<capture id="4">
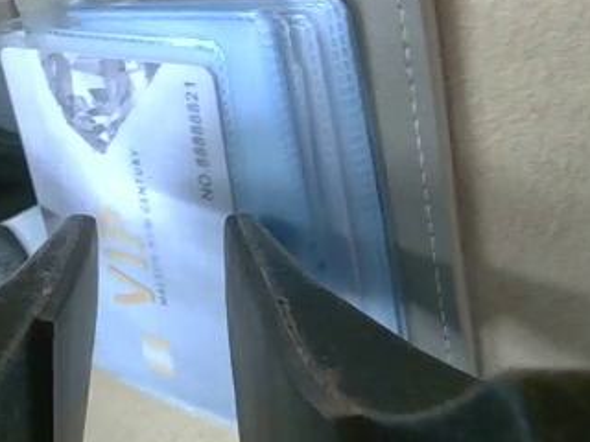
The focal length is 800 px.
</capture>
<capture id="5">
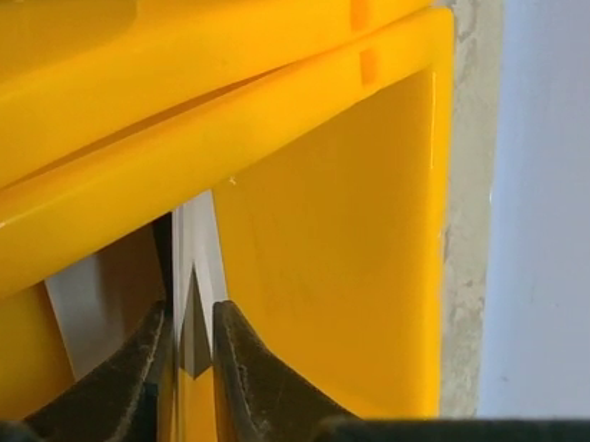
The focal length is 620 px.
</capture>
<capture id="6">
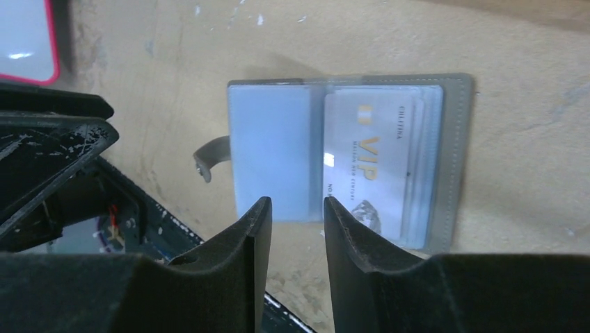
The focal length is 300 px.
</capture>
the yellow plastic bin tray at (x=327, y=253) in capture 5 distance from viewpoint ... 165 millimetres
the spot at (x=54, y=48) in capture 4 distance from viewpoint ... 157 millimetres
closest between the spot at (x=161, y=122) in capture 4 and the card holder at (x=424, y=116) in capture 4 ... the card holder at (x=424, y=116) in capture 4
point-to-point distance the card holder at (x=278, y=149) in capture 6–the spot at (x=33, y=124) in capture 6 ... 123 millimetres
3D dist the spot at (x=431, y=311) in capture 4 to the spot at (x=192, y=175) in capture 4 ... 50 millimetres
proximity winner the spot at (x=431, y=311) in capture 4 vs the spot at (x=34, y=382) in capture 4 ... the spot at (x=34, y=382) in capture 4
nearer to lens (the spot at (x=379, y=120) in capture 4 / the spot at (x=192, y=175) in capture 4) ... the spot at (x=379, y=120) in capture 4
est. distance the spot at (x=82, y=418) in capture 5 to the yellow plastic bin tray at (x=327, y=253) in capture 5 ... 98 millimetres
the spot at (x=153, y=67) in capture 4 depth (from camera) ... 144 millimetres
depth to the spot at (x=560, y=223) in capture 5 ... 437 millimetres
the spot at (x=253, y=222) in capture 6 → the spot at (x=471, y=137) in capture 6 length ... 123 millimetres
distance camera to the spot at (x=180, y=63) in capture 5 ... 84 millimetres
